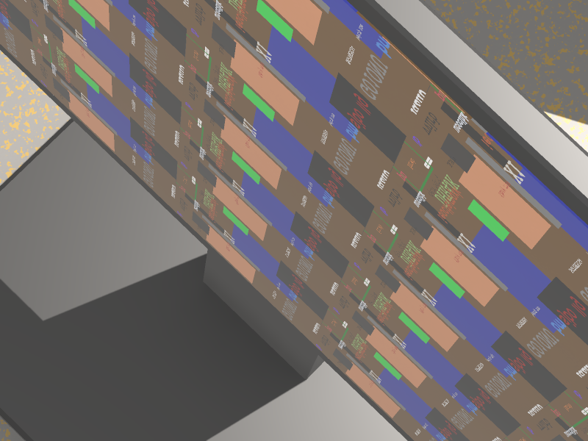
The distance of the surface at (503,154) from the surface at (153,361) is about 417 mm.
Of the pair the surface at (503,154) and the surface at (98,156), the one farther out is the surface at (98,156).
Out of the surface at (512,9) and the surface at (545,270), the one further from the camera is the surface at (512,9).
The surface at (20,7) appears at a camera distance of 649 mm.
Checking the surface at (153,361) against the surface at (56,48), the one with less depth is the surface at (56,48).
